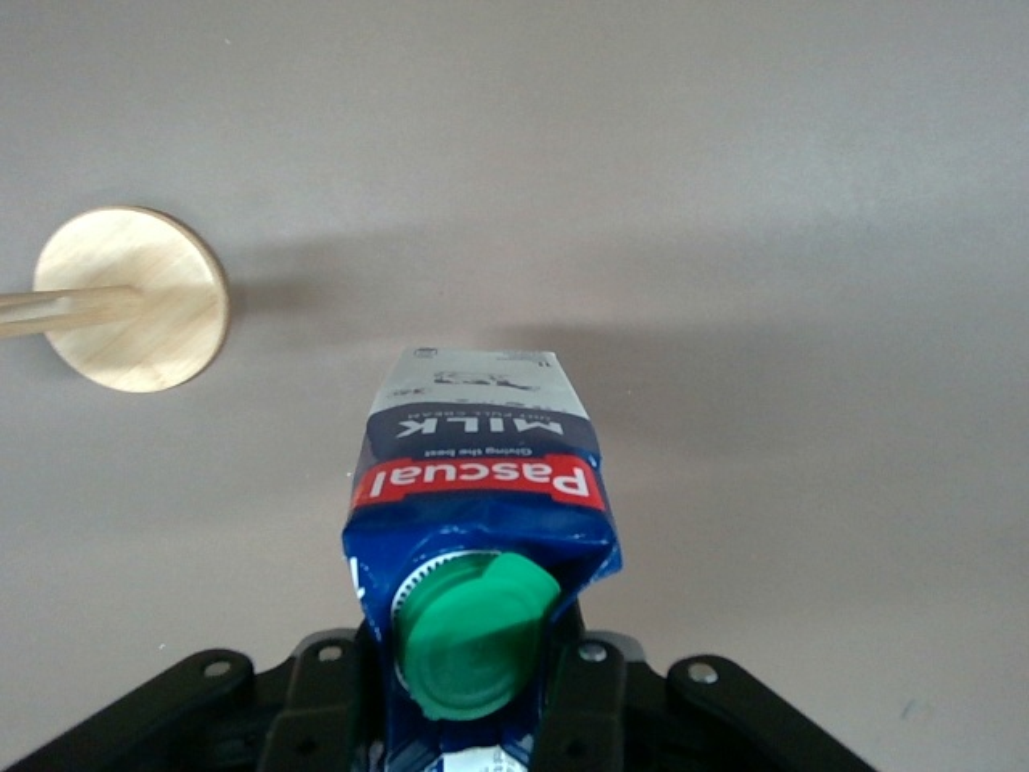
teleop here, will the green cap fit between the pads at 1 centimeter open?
No.
